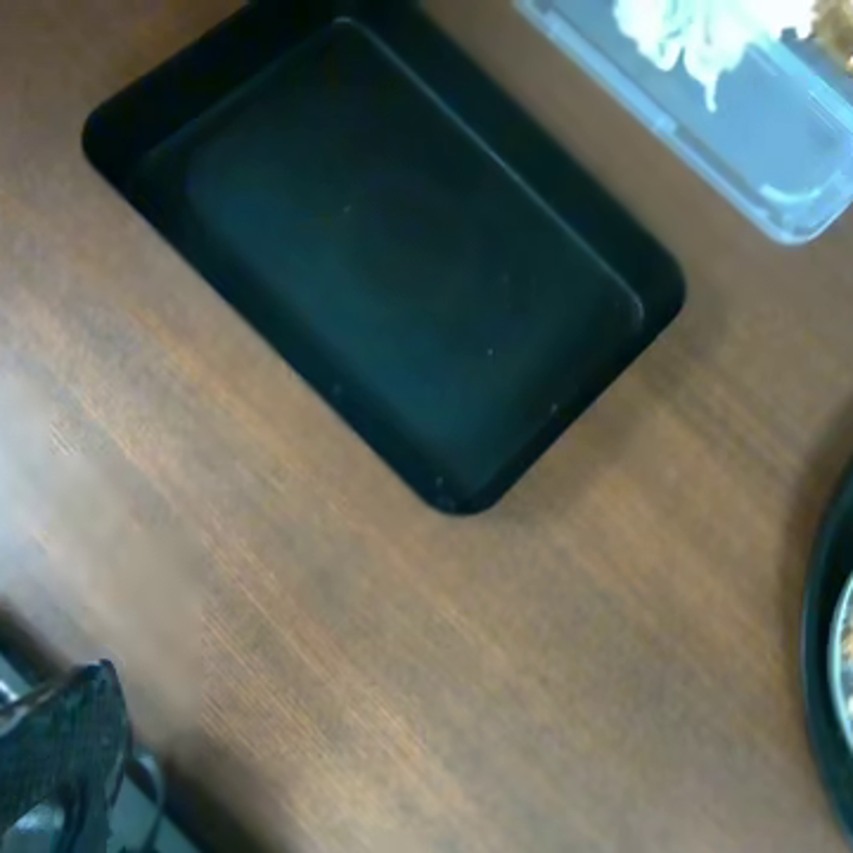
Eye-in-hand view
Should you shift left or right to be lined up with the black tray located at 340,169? left
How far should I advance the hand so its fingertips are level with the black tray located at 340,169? 14.8 in
